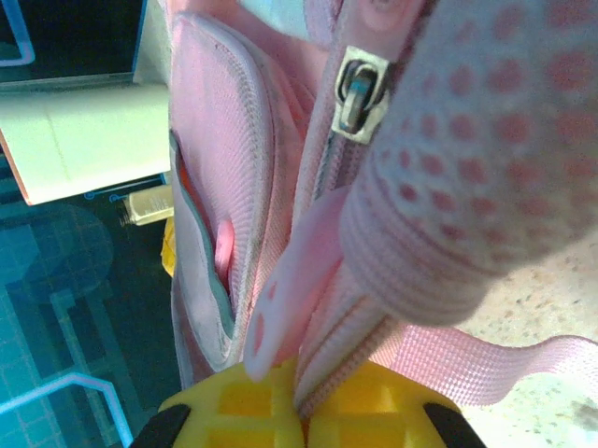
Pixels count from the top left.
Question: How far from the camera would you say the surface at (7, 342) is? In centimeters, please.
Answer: About 61.1 centimeters

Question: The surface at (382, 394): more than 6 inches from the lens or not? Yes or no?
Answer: No

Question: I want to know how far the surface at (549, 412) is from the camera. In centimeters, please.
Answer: About 16.7 centimeters

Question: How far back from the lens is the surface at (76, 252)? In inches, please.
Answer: About 26.3 inches

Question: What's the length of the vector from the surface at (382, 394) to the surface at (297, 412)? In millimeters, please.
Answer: About 18 millimeters

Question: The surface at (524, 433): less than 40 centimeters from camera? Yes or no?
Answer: Yes

